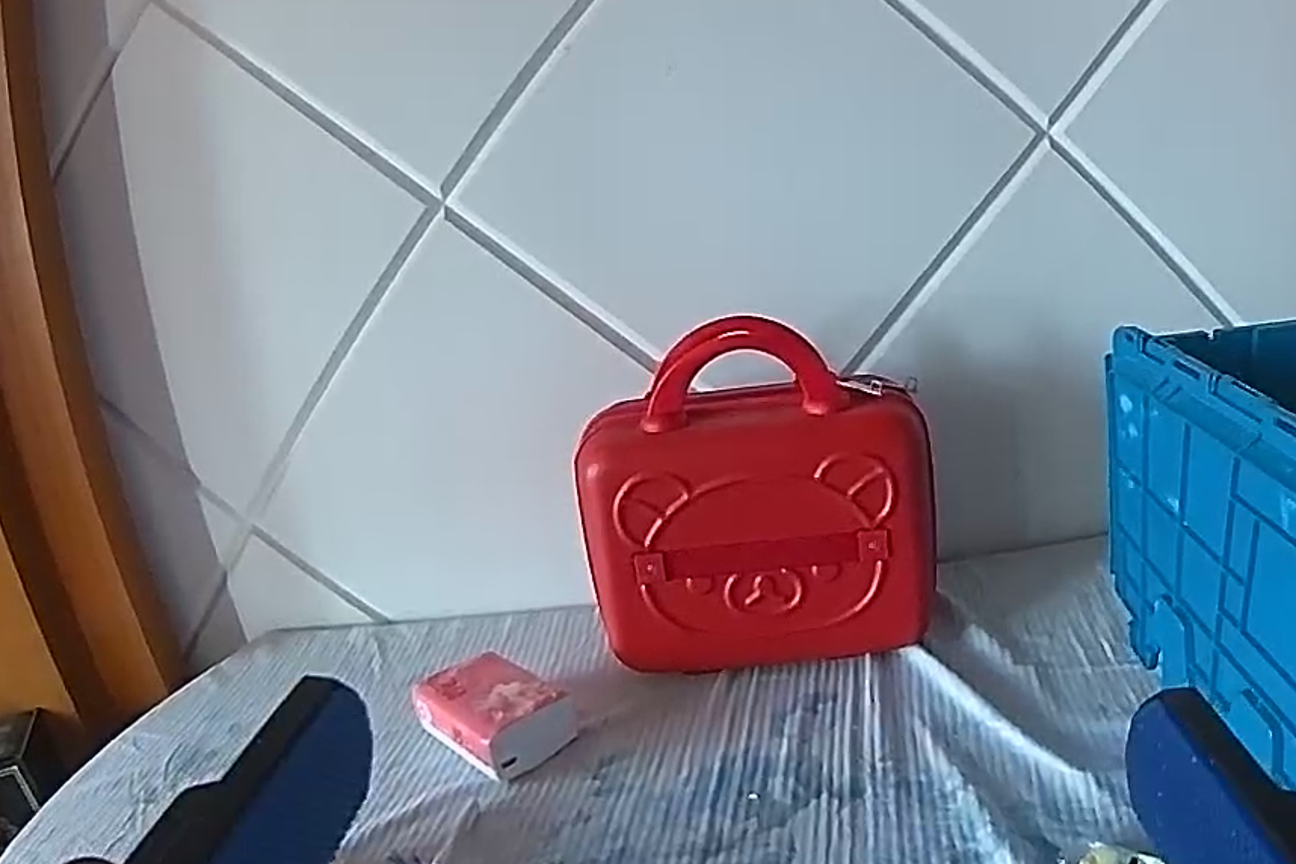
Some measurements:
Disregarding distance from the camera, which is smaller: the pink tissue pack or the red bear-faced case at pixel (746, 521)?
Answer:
the pink tissue pack
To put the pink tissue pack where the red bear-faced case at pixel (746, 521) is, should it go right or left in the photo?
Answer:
right
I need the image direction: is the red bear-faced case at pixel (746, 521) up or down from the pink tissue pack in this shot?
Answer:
up
